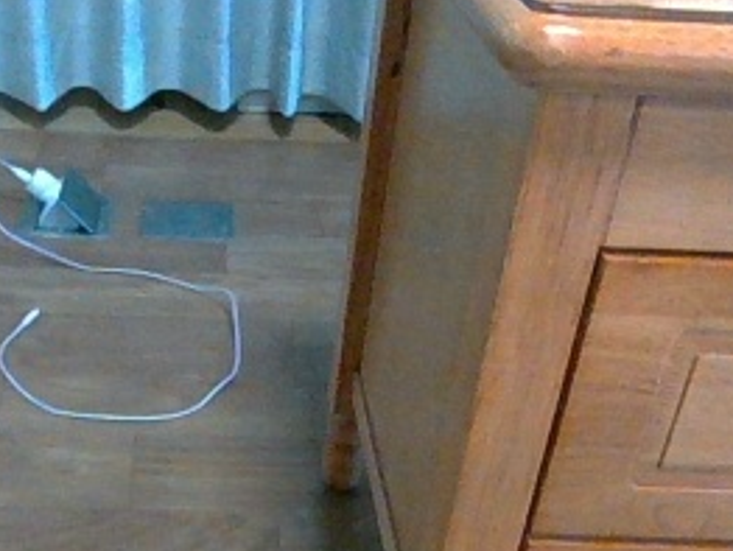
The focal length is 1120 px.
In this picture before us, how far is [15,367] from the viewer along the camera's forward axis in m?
1.09

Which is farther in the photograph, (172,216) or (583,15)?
(172,216)

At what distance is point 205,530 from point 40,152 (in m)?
0.87

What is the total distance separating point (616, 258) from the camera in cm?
47.1

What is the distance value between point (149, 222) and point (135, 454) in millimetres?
505

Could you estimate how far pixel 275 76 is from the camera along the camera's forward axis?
1.77 meters

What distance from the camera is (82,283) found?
127.0 cm

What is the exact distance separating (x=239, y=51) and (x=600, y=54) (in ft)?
4.56

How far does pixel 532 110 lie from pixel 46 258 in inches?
38.80

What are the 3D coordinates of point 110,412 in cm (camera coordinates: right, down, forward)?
(-24.5, 13.1, 104.7)

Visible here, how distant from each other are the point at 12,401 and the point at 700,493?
0.71m

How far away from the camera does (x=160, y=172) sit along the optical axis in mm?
1592

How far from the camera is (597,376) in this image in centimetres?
49.7

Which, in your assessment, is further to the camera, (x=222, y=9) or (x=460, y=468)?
(x=222, y=9)

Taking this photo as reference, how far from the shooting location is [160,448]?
1.01 metres

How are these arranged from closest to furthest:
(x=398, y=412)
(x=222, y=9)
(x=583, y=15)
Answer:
(x=583, y=15) → (x=398, y=412) → (x=222, y=9)

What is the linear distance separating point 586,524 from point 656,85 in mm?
215

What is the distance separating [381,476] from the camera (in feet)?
2.56

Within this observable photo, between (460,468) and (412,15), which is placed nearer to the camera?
(460,468)

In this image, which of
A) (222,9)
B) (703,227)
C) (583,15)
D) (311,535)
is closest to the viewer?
(583,15)

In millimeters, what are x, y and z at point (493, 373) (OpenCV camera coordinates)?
(53, 43, 490)

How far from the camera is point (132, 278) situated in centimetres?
129.8

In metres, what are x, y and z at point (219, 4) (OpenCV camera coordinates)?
(-0.221, -0.398, 1.691)
